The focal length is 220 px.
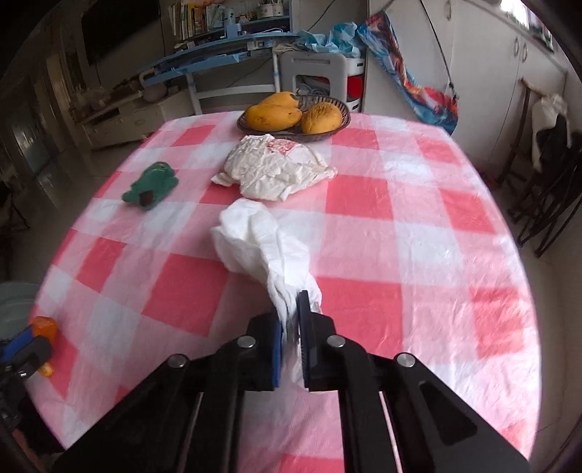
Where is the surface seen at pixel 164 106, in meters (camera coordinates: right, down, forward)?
(-0.782, -0.860, 1.030)

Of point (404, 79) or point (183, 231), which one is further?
point (404, 79)

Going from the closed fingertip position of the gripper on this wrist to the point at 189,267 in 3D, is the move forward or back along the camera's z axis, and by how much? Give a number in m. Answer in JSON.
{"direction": "forward", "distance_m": 0.020}

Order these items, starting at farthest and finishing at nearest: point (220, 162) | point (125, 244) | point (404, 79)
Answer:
point (404, 79) > point (220, 162) > point (125, 244)

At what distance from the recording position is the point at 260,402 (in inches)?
3.76

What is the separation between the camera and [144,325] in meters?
0.12

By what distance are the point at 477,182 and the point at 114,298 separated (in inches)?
15.13

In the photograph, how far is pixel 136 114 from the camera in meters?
1.08

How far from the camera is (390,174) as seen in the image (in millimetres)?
198

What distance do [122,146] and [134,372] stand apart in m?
2.10

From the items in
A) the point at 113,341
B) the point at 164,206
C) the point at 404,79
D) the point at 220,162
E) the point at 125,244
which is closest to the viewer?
the point at 113,341

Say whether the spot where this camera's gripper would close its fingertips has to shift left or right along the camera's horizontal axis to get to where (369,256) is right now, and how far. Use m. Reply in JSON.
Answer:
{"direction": "right", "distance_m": 0.052}

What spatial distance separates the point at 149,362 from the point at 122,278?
7.7 cm

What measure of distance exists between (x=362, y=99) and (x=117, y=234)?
3.689ft

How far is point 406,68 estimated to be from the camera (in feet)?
2.13

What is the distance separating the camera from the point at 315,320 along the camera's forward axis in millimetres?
93

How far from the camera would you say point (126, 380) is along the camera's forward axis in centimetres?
9.7

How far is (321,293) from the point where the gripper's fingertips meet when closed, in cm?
1.9

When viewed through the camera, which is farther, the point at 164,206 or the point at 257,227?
the point at 164,206

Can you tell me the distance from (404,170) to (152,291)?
9.96 inches

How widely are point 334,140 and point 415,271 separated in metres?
0.18

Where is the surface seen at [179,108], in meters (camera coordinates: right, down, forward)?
(-0.735, -0.896, 1.144)

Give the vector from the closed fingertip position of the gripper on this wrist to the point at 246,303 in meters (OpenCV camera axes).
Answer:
(-0.028, -0.001, 0.002)

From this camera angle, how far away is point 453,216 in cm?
16.2

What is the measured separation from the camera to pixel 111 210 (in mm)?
196

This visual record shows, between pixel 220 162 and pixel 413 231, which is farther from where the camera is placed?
pixel 220 162

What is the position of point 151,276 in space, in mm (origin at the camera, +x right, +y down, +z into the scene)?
(-106, 24, 145)
